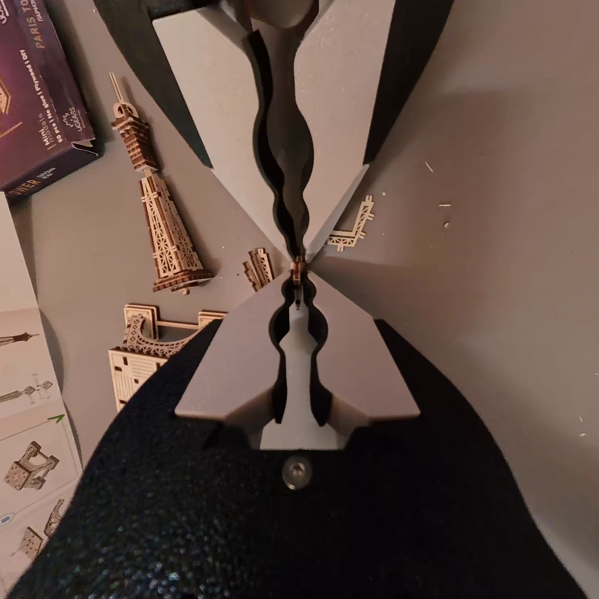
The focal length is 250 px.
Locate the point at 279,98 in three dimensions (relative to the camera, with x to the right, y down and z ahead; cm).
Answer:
(-1.1, -10.9, 13.7)

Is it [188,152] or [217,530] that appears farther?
[188,152]

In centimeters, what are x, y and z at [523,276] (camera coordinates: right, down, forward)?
(11.8, -1.2, 13.3)

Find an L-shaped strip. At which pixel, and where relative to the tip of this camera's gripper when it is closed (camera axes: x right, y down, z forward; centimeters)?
(355, 226), offset (3.1, -2.7, -1.0)

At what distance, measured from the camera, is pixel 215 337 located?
0.290 ft

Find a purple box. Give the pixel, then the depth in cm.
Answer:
[35, 90], 14.3 cm

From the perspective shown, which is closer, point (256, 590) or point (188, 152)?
point (256, 590)

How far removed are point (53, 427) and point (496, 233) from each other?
1.165 feet

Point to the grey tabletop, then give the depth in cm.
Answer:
[486,291], 13.8 cm

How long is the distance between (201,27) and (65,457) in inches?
12.56

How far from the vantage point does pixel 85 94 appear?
0.16 m

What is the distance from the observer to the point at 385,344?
86 millimetres

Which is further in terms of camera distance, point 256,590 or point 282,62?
point 282,62

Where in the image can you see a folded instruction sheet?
(22,421)

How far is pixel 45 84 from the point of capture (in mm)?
140

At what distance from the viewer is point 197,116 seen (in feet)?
0.28

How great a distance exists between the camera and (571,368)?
138 mm

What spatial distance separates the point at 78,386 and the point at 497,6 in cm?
35.6

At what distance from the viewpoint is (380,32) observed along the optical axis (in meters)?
0.07

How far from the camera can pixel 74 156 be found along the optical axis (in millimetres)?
154

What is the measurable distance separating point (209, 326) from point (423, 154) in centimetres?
13.4
